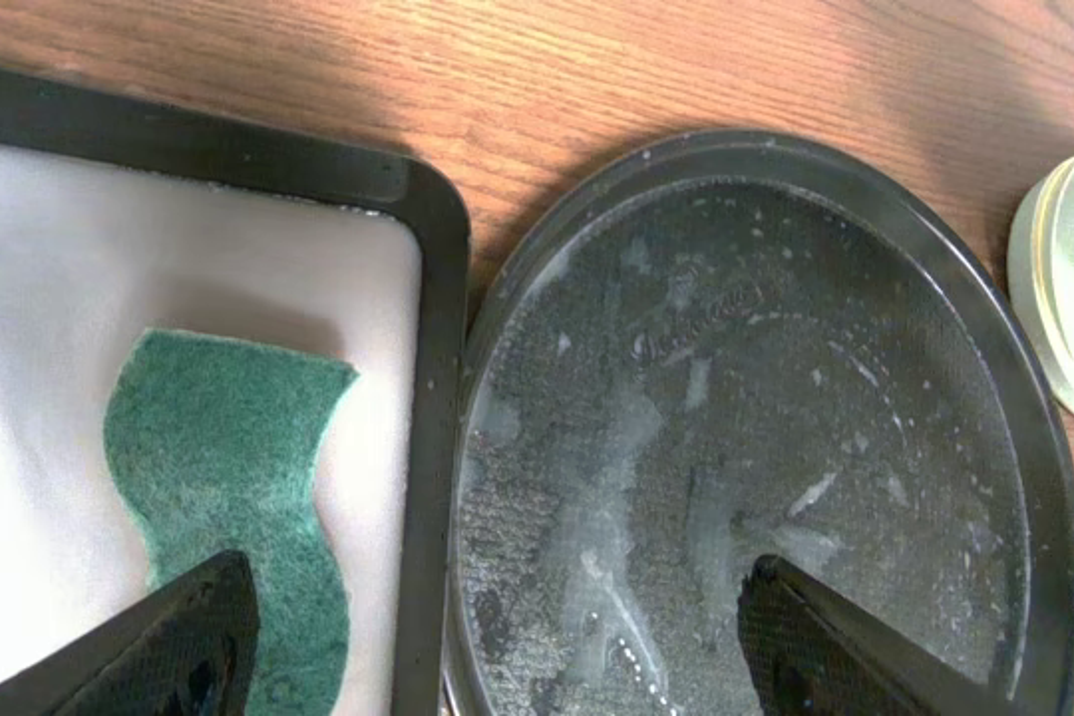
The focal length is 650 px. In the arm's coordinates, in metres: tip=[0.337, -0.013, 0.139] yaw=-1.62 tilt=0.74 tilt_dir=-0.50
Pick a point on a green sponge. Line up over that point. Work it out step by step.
Green sponge: pixel (219, 414)
Spot straight below the gripper: (348, 530)
Offset right in the picture ≈ -0.043 m
Offset up in the picture ≈ 0.035 m
Picture right, in the arm's axes = (cos(yaw), sin(yaw)) = (cos(-1.62), sin(-1.62)) = (-0.049, -0.999)
Picture up, in the arm's axes = (-sin(yaw), cos(yaw)) = (0.999, -0.049)
Move = offset right * picture right + offset up * picture up = -0.043 * (-0.049, -0.999) + 0.035 * (0.999, -0.049) = (0.037, 0.041) m
New position = tip + move = (0.337, -0.013) + (0.037, 0.041) = (0.374, 0.028) m
Length of the move = sqrt(0.037^2 + 0.041^2) = 0.055 m
Already lined up (within 0.02 m)? 0.055 >= 0.02, so no
